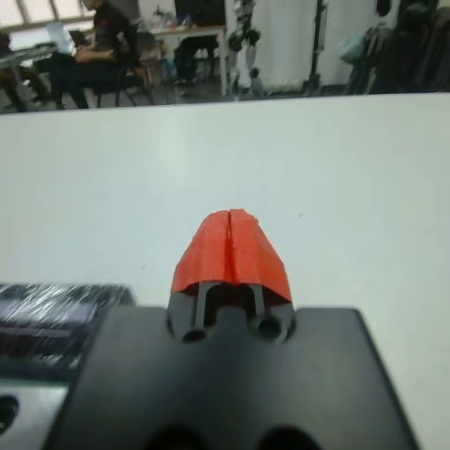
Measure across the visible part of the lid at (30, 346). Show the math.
Physical size ≈ 6.2 cm
Edges: (30, 284), (30, 381)
Apparent size = 381 − 284 = 97 px
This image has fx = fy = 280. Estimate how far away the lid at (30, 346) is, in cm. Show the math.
Depth = focal length × physical size ÷ apparent size = 280 × 6.2 ÷ 97 = 17.9 cm
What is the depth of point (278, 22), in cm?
288.4
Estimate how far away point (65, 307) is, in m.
0.173
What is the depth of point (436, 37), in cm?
175.5
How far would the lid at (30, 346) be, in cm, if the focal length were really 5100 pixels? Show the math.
Depth = focal length × physical size ÷ apparent size = 5100 × 6.2 ÷ 97 = 326.0 cm
